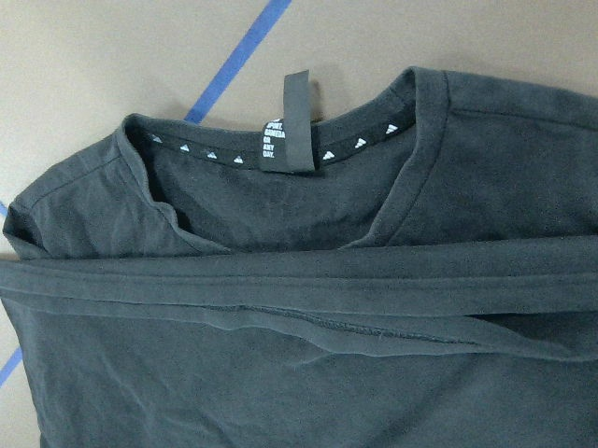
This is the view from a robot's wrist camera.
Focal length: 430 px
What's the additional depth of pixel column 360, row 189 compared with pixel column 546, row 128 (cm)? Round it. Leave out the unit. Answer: 4
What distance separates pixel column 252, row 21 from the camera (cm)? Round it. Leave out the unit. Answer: 25
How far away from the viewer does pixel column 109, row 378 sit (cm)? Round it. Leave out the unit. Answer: 35
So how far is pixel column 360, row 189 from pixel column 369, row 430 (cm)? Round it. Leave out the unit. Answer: 15
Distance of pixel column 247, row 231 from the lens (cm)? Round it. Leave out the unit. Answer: 28
